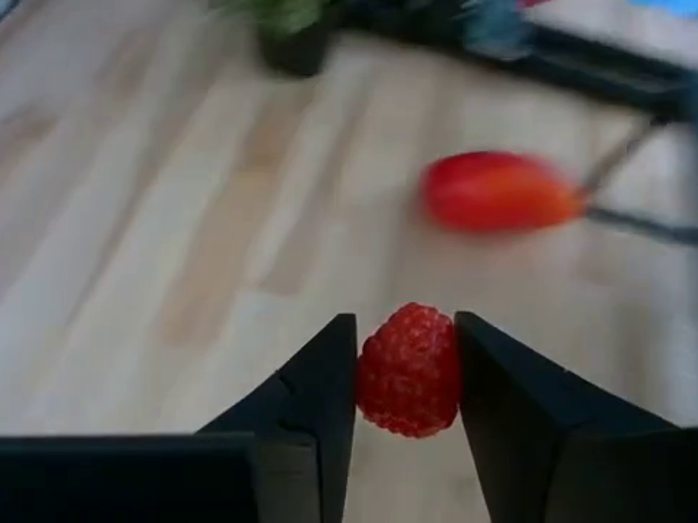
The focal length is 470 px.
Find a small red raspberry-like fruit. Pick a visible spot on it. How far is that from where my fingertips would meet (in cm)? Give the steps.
Where the fingertips would meet: at (413, 340), depth ≈ 10.9 cm
Small red raspberry-like fruit: at (410, 369), depth ≈ 9.5 cm
Ahead = object depth - fingertip depth = 9.5 - 10.9 = -1.4 cm
Right of the fingertips ≈ -0.2 cm
Down from the fingertips ≈ 0.4 cm
Straight-line distance = √(ahead² + right² + down²) = √((-1.4)² + (-0.2)² + 0.4²) = 1.5 cm
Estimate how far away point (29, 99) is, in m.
0.360
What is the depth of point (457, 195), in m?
0.325
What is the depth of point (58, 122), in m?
0.354
